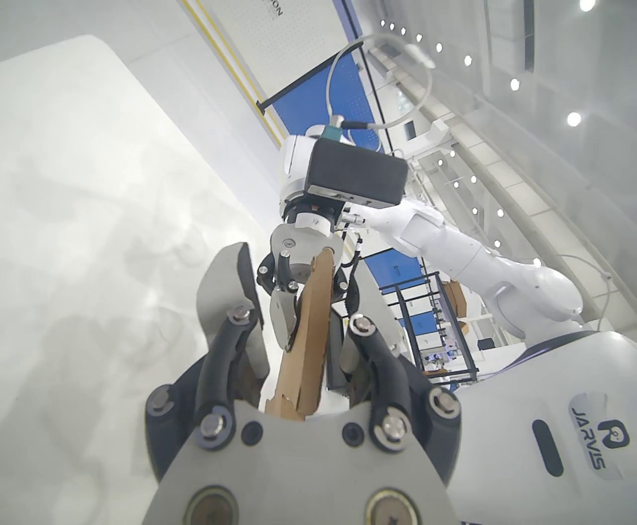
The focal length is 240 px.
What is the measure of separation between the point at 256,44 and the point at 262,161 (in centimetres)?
110.7

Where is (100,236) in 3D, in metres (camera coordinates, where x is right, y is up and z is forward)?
(-0.228, 0.034, 0.256)

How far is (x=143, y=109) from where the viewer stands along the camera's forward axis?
36.3 centimetres

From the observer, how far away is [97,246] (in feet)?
0.826

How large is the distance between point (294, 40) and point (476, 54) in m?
4.123

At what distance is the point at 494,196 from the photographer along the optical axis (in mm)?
4712

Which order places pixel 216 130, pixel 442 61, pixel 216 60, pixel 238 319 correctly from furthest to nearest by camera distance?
pixel 442 61 > pixel 216 60 > pixel 216 130 > pixel 238 319

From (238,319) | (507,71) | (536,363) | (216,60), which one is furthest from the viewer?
(507,71)

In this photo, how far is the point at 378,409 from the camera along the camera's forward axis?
0.062 meters

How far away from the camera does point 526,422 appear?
1.020 feet

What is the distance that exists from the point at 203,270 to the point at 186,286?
0.046m

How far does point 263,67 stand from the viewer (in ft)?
7.538

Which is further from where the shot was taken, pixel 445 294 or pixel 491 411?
pixel 445 294

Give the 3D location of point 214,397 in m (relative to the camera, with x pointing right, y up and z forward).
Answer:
(-0.025, -0.036, 0.065)

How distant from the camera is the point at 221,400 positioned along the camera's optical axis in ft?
0.210

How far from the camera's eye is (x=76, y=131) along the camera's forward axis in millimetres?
259

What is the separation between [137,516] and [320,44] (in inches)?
120.76

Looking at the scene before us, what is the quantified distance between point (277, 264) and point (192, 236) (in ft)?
0.772

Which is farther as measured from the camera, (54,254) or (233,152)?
(233,152)

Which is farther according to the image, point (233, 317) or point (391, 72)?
point (391, 72)

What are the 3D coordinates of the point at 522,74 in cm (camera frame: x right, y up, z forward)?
(347.5, 307.5, 340.7)

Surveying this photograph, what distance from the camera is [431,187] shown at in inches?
228.10

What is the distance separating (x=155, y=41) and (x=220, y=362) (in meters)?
2.164
